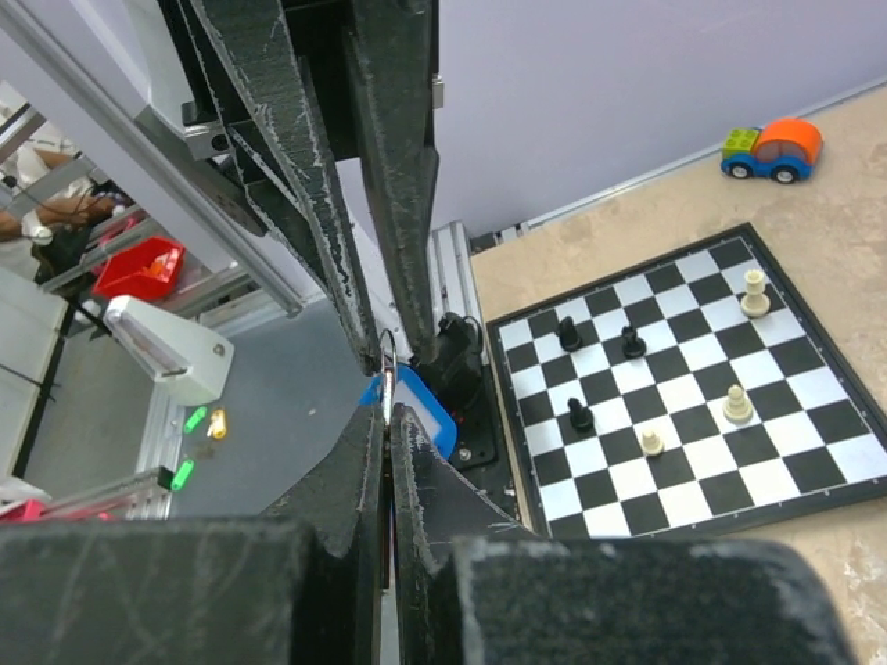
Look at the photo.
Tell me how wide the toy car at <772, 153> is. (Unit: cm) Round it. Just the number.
6

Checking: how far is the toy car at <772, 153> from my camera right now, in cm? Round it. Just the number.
68

